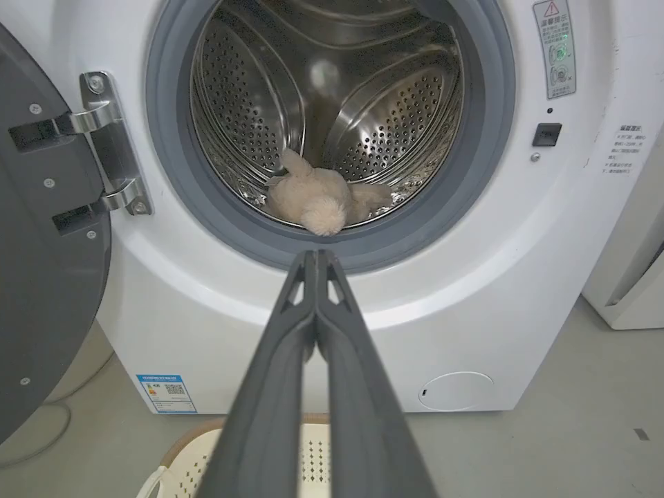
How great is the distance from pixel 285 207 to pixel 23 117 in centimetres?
31.0

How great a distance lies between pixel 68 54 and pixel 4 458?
0.65 m

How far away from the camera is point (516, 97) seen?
0.996 ft

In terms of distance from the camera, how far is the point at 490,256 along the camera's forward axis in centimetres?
39.8

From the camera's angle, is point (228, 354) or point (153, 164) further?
point (228, 354)

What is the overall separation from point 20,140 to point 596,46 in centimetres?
46.8

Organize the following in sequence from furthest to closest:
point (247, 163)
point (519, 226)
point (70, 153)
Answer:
point (247, 163)
point (519, 226)
point (70, 153)

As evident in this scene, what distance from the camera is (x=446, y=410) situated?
565 mm

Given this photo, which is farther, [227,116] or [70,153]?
[227,116]

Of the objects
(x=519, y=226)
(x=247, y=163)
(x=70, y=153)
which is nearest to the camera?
(x=70, y=153)

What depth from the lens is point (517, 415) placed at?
1.944ft

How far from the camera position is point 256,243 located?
1.279 ft

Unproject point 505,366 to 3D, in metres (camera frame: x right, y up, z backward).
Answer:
(0.250, -0.170, -0.496)

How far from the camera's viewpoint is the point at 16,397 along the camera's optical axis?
30.3cm

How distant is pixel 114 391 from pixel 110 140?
527 mm

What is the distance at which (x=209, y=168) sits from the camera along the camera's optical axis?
41.3 cm

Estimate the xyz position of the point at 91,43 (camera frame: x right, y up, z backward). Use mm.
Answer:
(-202, 173, -267)

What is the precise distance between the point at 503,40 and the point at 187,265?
1.284ft

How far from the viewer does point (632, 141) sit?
0.30 m

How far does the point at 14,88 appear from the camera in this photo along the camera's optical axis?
0.730 feet

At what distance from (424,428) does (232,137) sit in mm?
552

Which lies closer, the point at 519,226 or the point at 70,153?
the point at 70,153

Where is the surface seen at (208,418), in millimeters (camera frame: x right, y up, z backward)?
(-212, -290, -577)
